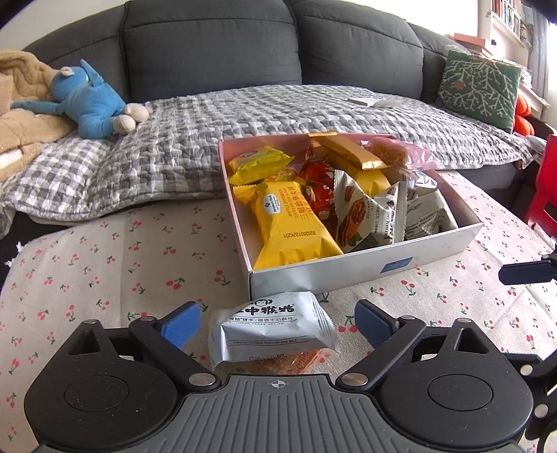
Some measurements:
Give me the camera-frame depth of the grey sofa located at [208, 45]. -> Close to 0.597 metres.
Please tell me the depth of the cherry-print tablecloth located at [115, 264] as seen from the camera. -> Depth: 0.228 metres.
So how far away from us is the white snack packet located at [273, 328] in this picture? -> That's 0.147 metres.
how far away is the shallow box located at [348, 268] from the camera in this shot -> Maybe 0.191 metres.
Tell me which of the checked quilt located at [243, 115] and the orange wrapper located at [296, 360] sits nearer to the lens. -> The orange wrapper is closer.
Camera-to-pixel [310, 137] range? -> Maybe 0.297 metres.
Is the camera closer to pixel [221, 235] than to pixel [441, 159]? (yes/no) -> yes
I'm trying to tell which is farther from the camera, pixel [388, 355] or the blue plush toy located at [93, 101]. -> The blue plush toy located at [93, 101] is further.
